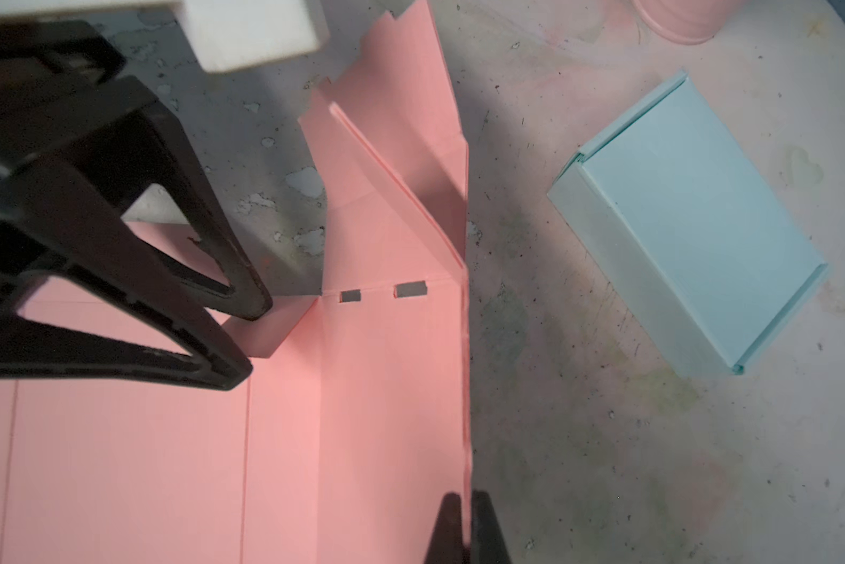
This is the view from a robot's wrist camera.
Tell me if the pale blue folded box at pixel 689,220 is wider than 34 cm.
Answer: no
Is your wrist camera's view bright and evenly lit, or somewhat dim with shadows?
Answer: The view is somewhat dim, with soft shadows across the scene.
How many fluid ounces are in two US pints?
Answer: 32 fluid ounces
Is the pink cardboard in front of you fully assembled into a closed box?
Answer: No, it's only partly folded
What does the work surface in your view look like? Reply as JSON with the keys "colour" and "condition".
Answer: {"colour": "grey", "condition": "worn, with stains and chipped patches"}
